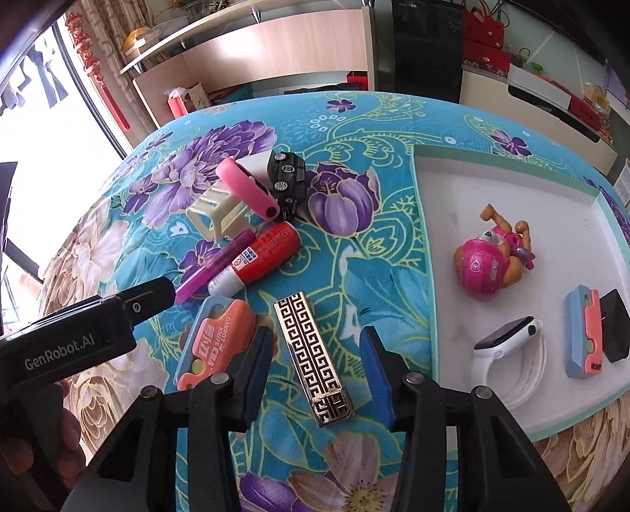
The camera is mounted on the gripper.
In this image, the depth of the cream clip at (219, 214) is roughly 15.5 cm.
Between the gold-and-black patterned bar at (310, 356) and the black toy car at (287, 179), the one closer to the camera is the gold-and-black patterned bar.
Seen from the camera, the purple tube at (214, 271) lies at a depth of 16.6 cm.
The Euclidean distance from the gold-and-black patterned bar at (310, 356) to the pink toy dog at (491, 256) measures 11.7 cm.
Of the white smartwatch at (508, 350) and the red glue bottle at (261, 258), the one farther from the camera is the red glue bottle.
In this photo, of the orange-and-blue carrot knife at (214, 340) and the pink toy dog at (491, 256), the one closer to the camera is the pink toy dog.
